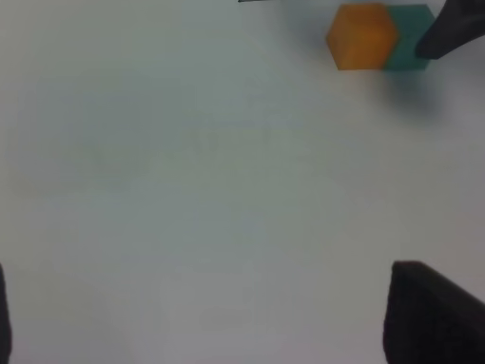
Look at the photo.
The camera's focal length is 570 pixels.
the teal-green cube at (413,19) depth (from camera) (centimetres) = 48
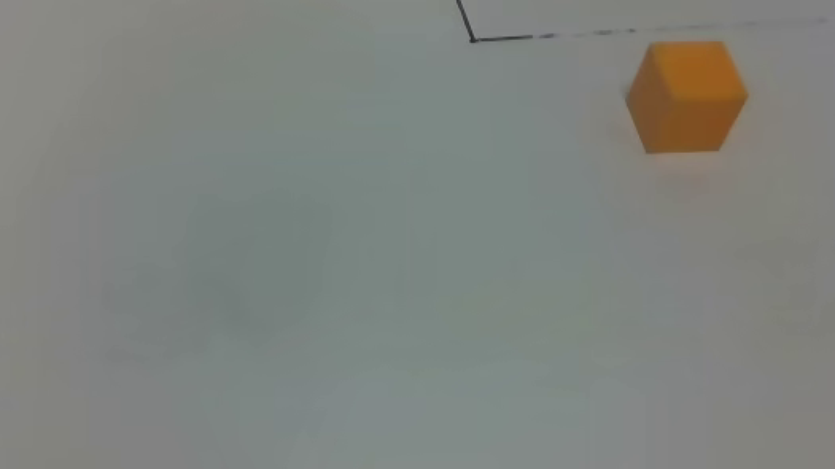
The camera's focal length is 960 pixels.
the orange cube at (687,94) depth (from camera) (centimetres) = 47
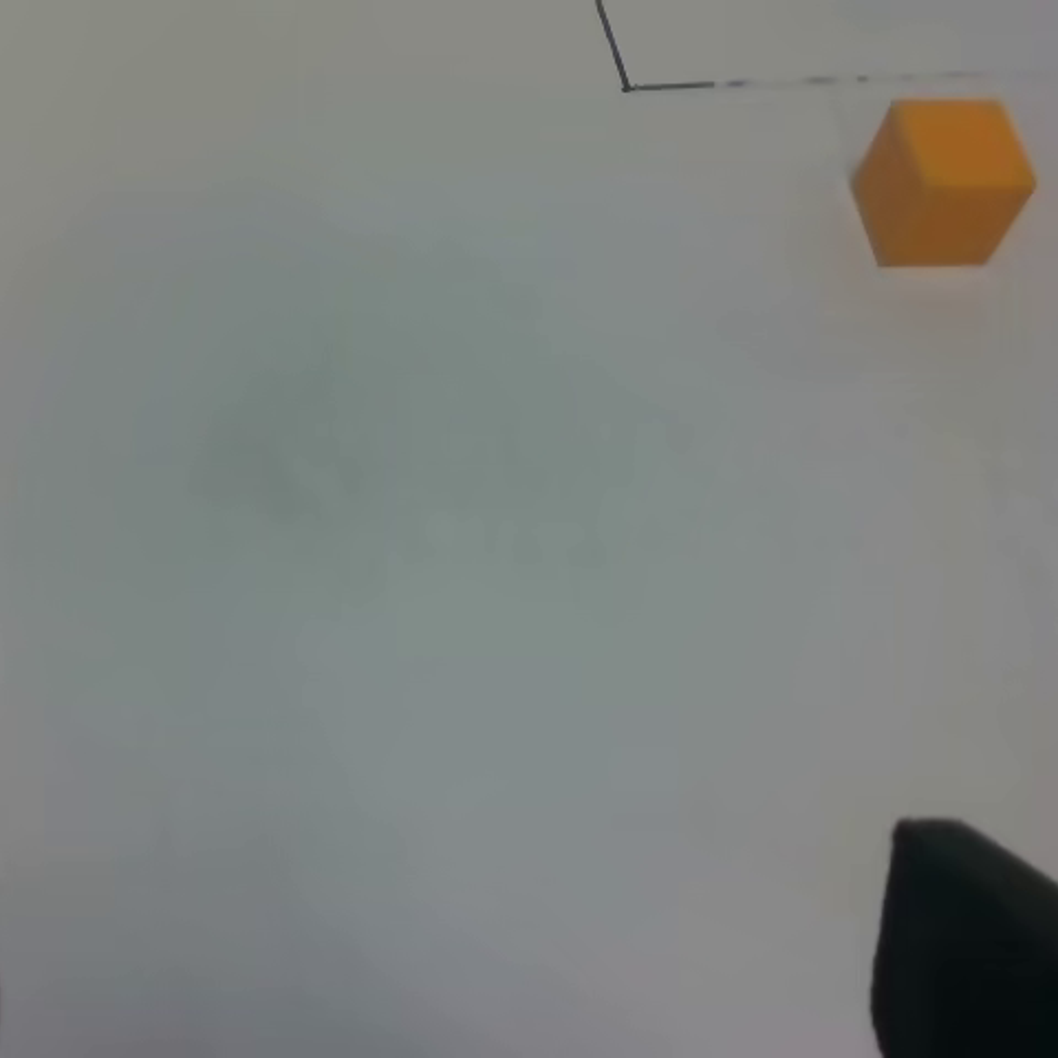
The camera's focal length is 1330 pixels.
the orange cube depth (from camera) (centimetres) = 44
